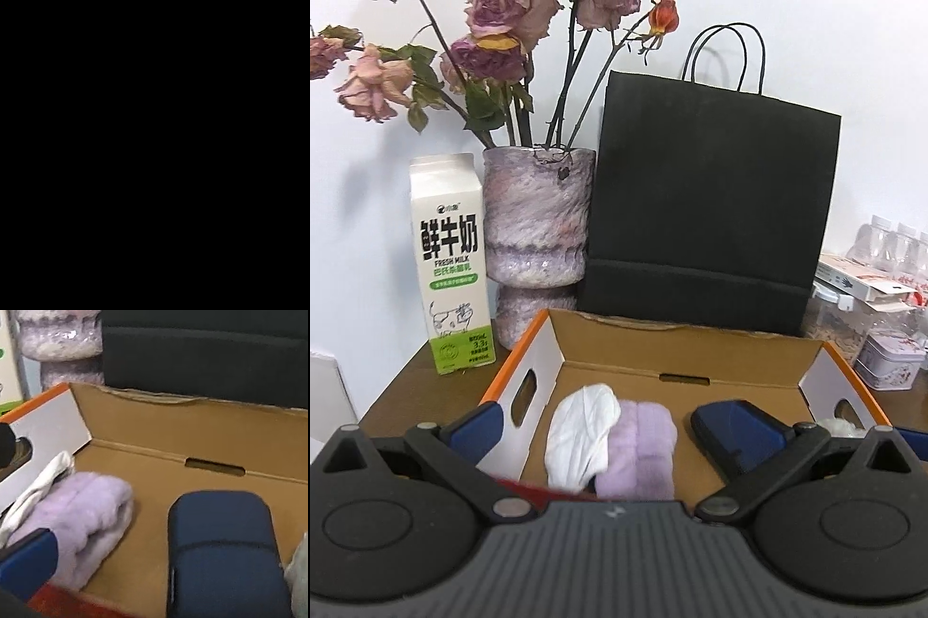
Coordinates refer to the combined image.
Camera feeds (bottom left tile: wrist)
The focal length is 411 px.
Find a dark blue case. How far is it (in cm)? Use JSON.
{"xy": [225, 557], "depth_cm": 23.4}
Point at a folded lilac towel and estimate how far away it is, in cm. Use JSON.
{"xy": [87, 513], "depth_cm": 25.5}
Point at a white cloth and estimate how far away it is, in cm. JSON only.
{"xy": [37, 485], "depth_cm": 26.5}
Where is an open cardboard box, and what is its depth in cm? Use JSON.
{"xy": [247, 436], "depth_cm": 35.7}
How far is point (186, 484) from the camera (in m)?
0.363
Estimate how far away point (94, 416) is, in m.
0.415
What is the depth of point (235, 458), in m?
0.372
